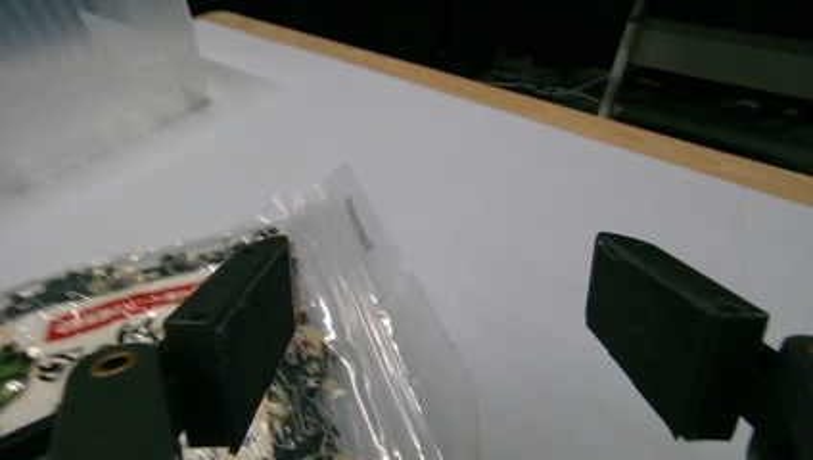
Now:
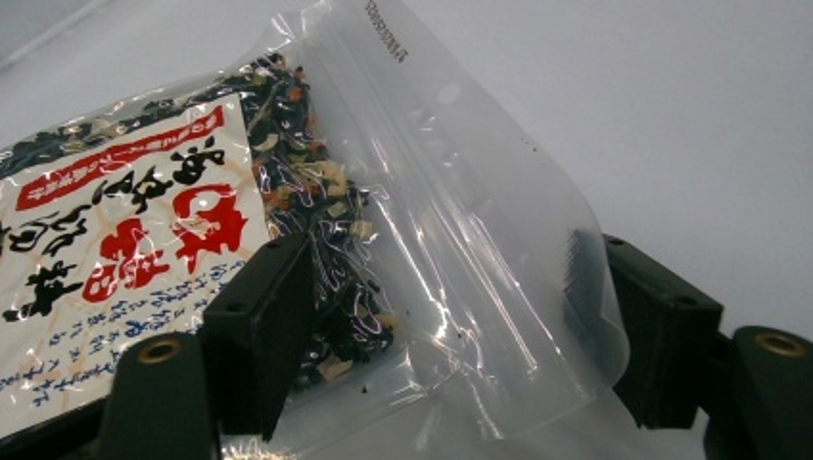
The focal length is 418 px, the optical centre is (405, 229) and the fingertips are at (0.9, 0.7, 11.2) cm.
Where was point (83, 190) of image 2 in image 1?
[108, 330]
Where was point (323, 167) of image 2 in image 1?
[304, 331]
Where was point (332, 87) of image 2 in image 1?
[315, 263]
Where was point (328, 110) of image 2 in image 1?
[311, 282]
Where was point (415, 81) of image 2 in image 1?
[376, 270]
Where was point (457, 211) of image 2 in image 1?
[398, 378]
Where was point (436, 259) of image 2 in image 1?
[381, 412]
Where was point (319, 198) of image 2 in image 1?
[300, 357]
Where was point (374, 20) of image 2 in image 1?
[350, 212]
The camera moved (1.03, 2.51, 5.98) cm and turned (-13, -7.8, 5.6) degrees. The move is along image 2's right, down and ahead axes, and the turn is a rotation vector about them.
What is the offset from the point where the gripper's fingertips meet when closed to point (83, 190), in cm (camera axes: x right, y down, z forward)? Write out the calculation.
Match in image 1: (108, 330)
Lens distortion: small
With the camera's turn undone = (108, 330) rotated by (13, 7.8, -5.6) degrees = (200, 252)
Shift in x = 200 − 83 = 117 px
Pixels from centre = 200 − 405 = -205 px
Depth = (focal length × move right − pixels from centre × move ahead) / shift = (418 × 1.03 − (-205) × 5.98) / 117 = (430.54 − (-1225.9)) / 117 = 1656.44 / 117 = 14.2 cm
Right of the camera ≈ -11.1 cm
Down from the camera ≈ -1.3 cm
Offset = (right, down, depth) − fingertips = (-11.1, -1.3, 14.2) − (0.9, 0.7, 11.2) = (-12.0, -2.0, 3.0) cm
If I closed now, would that point be between the fingertips? no
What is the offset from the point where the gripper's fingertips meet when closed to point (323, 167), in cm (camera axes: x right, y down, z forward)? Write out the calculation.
Match in image 1: (304, 331)
Lens distortion: small
With the camera's turn undone = (304, 331) rotated by (13, 7.8, -5.6) degrees = (370, 239)
Shift in y = 239 − 167 = 72 px
Pixels from centre = 239 − 229 = 10 px
Depth = (focal length × move down − pixels from centre × move ahead) / shift = (418 × 2.51 − 10 × 5.98) / 72 = (1049.18 − 59.8) / 72 = 989.38 / 72 = 13.7 cm
Right of the camera = (x − centre x) × depth / focal length = (323 − 405) × 13.7 / 418 = -2.7 cm
Down from the camera = (y − centre y) × depth / focal length = (167 − 229) × 13.7 / 418 = -2.0 cm
Offset = (right, down, depth) − fingertips = (-2.7, -2.0, 13.7) − (0.9, 0.7, 11.2) = (-3.6, -2.7, 2.5) cm
If I closed now, would that point be between the fingertips? no
